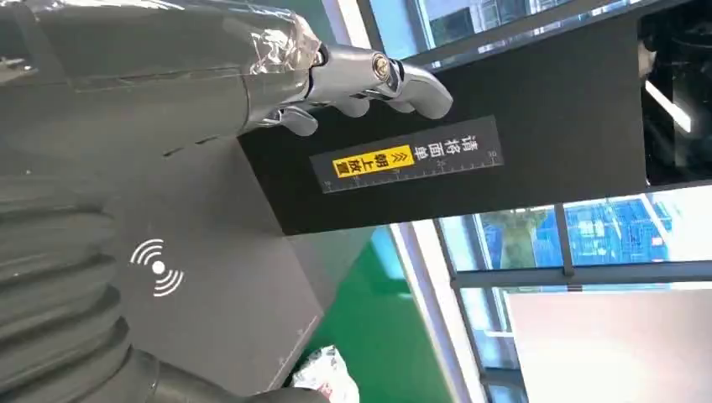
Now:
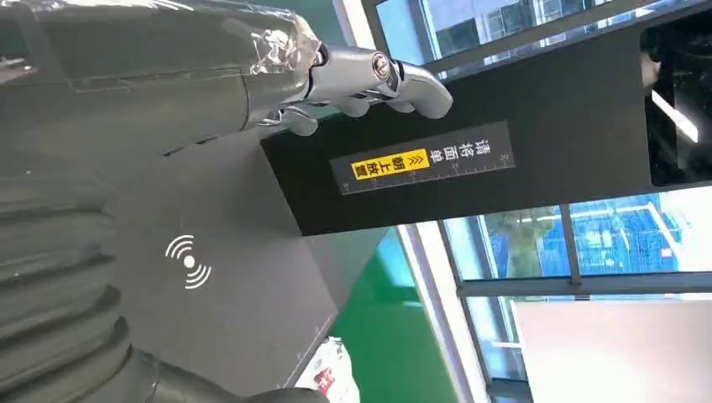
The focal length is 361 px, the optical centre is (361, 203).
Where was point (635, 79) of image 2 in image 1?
[631, 70]
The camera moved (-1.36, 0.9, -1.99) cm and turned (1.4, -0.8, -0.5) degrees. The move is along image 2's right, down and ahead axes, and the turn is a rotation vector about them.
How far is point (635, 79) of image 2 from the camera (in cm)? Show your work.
Same point in image 1: (631, 70)
Lens distortion: small
With the camera's turn undone = (631, 70) rotated by (-1.4, 0.8, 0.5) degrees = (638, 81)
Shift in x = 638 - 635 = 3 px, too small to triangulate
Depth ~ 27.2 cm
